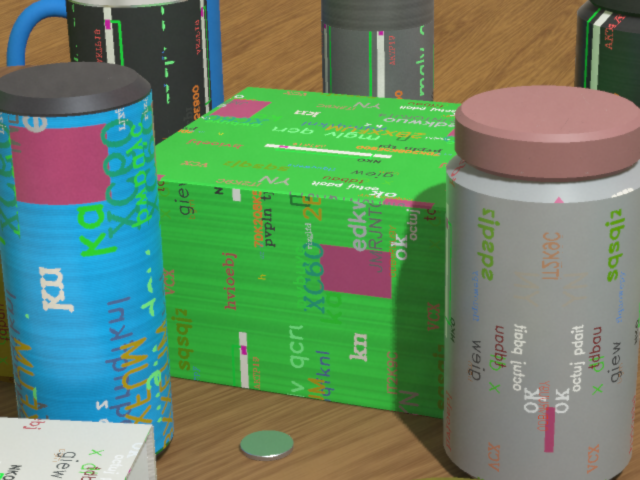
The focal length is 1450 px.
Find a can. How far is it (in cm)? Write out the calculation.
Pixel: (84, 246)
Opposite edges: (68, 62), (92, 421)
Size in the image = sqrt((92 - 68)^2 + (421 - 62)^2) = 360 px
Real size ≈ 11.9 cm
Depth = focal length * real size / size in the image = 1450 * 11.9 / 360 = 47.9 cm
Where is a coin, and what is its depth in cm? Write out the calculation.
Pixel: (266, 445)
Opposite edges: (240, 445), (293, 445)
Size in the image = 293 - 240 = 53 px
Real size ≈ 1.9 cm
Depth = focal length * real size / size in the image = 1450 * 1.9 / 53 = 52.0 cm
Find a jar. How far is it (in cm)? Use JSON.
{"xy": [542, 284], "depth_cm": 44.0}
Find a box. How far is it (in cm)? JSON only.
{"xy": [310, 247], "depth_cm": 52.0}
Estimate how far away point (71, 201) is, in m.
0.451
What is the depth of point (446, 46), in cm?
369.2
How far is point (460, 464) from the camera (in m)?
0.481
